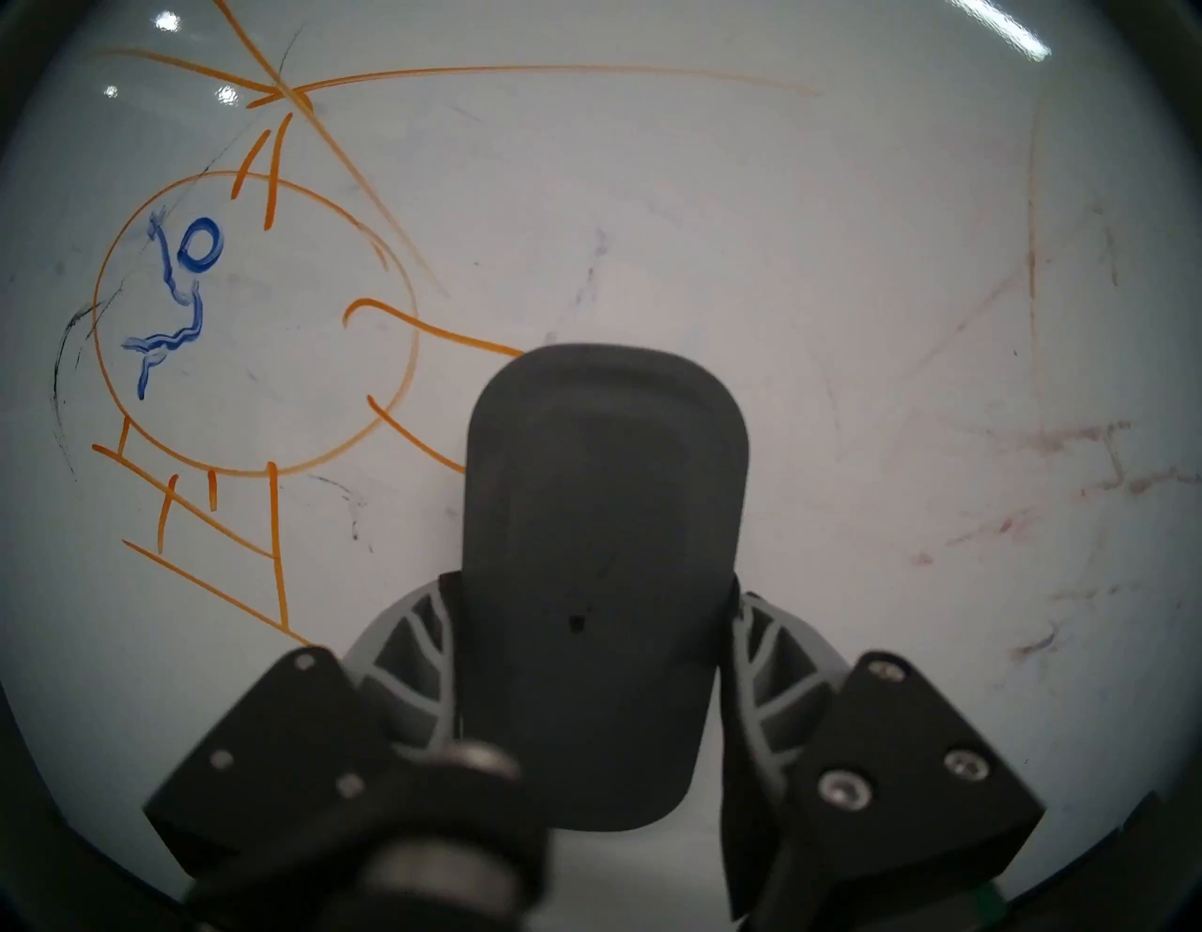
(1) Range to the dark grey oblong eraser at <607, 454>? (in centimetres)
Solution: 9.1
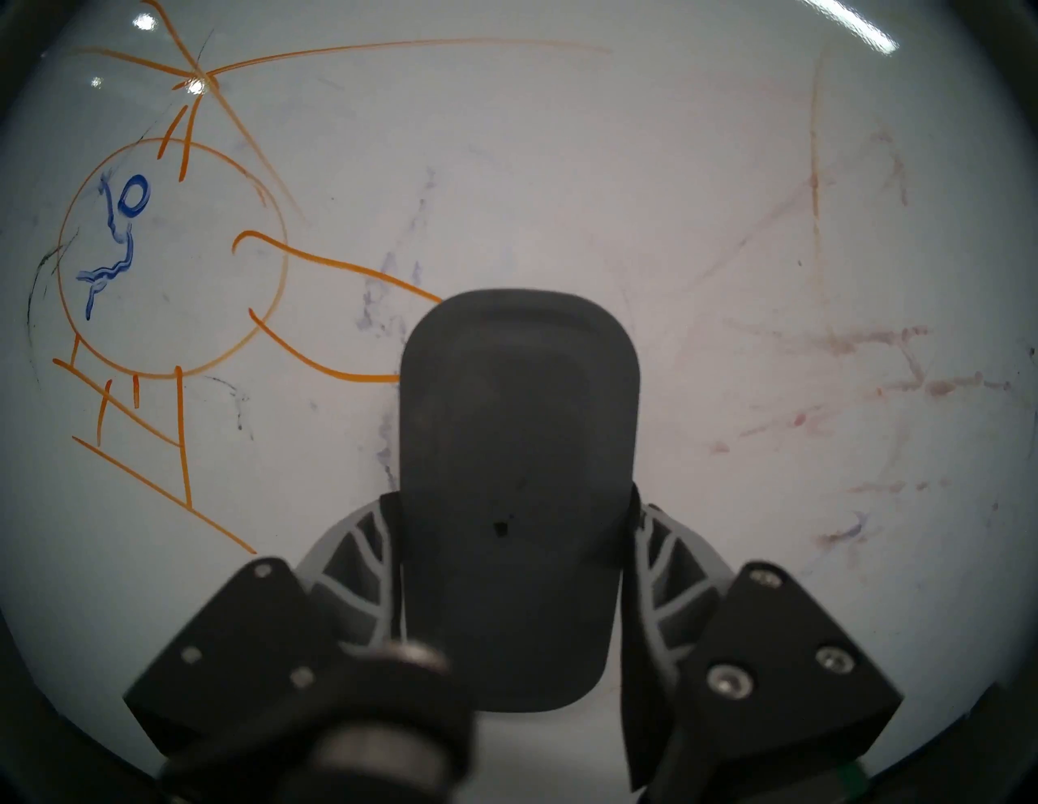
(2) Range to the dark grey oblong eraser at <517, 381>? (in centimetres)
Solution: 9.1
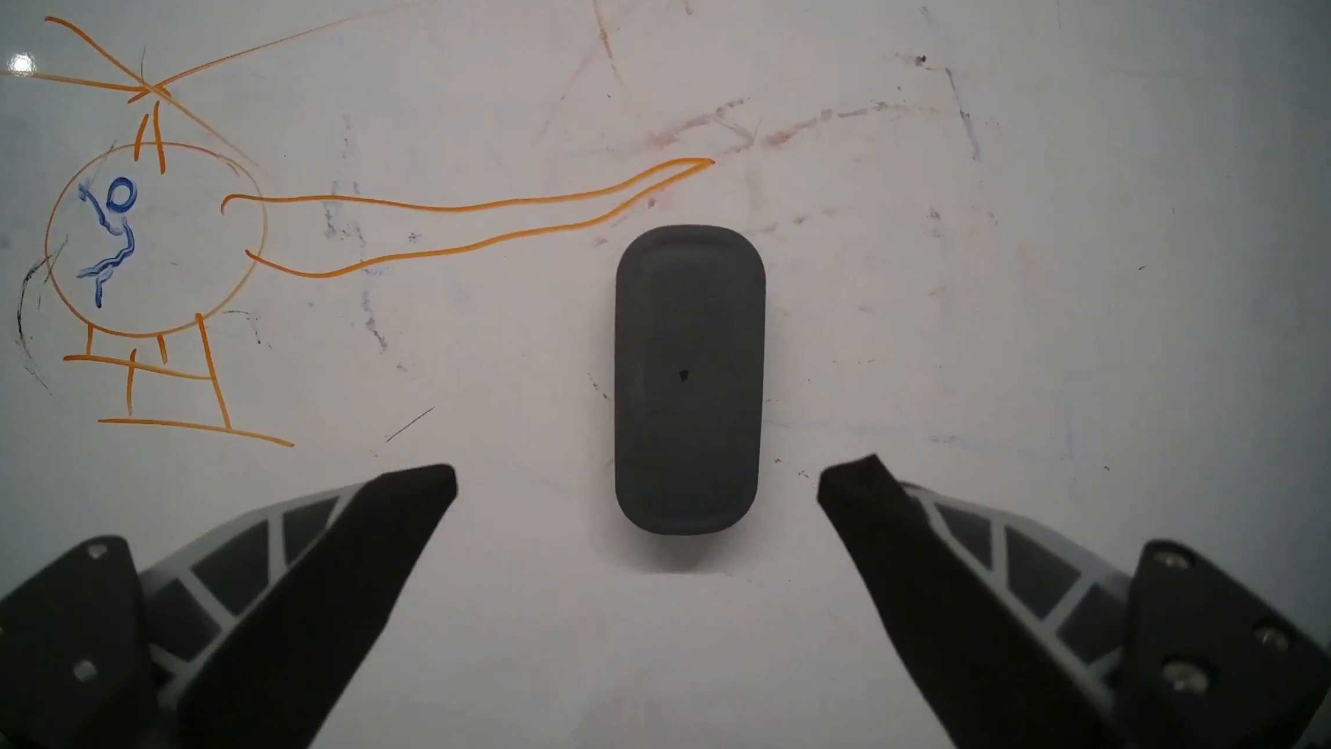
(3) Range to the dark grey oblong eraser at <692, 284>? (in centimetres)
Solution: 21.7
